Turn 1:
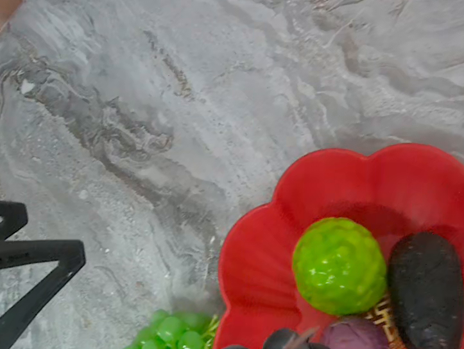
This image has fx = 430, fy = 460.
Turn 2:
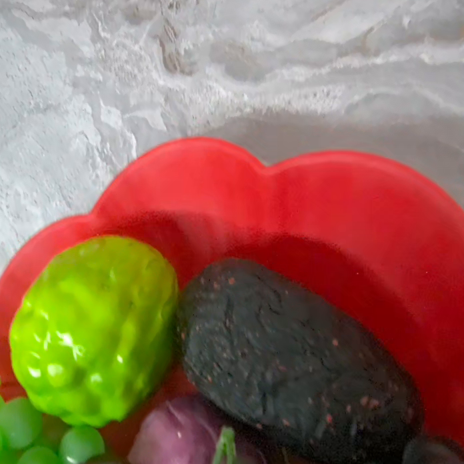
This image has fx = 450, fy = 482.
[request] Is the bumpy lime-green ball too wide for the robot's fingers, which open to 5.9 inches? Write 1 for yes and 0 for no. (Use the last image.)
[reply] 0
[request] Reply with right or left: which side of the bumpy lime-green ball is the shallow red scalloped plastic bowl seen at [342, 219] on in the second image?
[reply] Right.
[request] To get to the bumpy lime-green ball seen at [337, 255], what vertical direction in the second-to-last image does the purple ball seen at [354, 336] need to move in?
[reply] Up.
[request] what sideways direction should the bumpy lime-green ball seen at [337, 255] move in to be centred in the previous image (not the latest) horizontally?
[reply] Left.
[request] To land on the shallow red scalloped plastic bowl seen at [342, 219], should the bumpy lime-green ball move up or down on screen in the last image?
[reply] Up.
